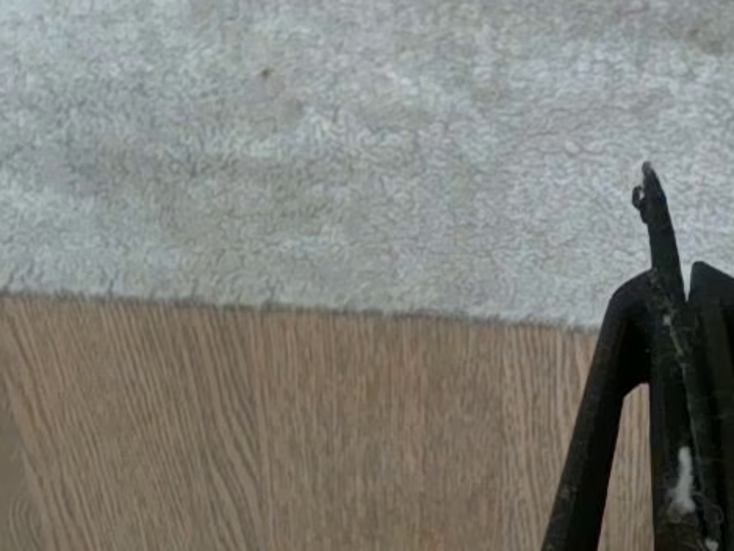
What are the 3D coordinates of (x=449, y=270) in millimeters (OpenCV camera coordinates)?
(40, -2, 474)

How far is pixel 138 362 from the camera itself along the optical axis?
1.783ft

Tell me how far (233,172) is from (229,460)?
6.31 inches

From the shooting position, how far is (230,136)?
0.48 metres

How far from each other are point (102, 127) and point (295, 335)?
0.13m

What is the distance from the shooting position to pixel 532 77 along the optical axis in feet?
1.43

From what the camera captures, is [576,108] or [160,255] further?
[160,255]

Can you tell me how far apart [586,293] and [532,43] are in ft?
0.38

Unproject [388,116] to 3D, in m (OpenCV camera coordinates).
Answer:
(0.012, -0.068, 0.457)

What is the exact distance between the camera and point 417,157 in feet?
1.51

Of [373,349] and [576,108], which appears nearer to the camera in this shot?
[576,108]

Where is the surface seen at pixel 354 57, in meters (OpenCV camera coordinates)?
(-0.002, -0.092, 0.452)

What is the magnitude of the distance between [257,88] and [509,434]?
204 mm

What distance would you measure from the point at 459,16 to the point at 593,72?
6.1 cm

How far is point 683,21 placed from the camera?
0.41 m

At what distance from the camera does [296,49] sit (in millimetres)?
457

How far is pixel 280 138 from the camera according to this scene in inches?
18.62

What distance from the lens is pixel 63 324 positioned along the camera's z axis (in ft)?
1.79

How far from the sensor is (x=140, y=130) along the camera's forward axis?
19.20 inches

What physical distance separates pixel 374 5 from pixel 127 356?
221 mm

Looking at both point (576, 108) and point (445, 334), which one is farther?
point (445, 334)
